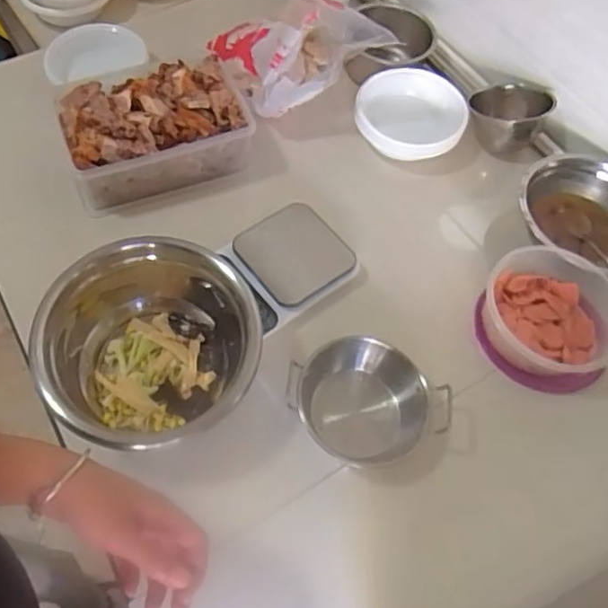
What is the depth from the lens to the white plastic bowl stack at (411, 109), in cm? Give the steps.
Edge pixels: (354, 114), (469, 114)
Real span across the line of sight ≈ 17.2 cm
Span in the image = 469 - 354 = 115 px
Focal length ≈ 590 px
Depth = focal length × real span / span in the image = 590 × 17.2 / 115 = 88.2 cm
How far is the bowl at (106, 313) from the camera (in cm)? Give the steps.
Edge pixels: (28, 339), (263, 339)
Real span across the line of sight ≈ 26.0 cm
Span in the image = 263 - 28 = 235 px
Depth = focal length × real span / span in the image = 590 × 26.0 / 235 = 65.3 cm
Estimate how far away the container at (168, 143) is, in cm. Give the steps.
Edge pixels: (68, 154), (247, 104)
Real span across the line of sight ≈ 26.3 cm
Span in the image = √((247 - 68)² + (154 - 104)²) = 186 px
Depth = focal length × real span / span in the image = 590 × 26.3 / 186 = 83.4 cm
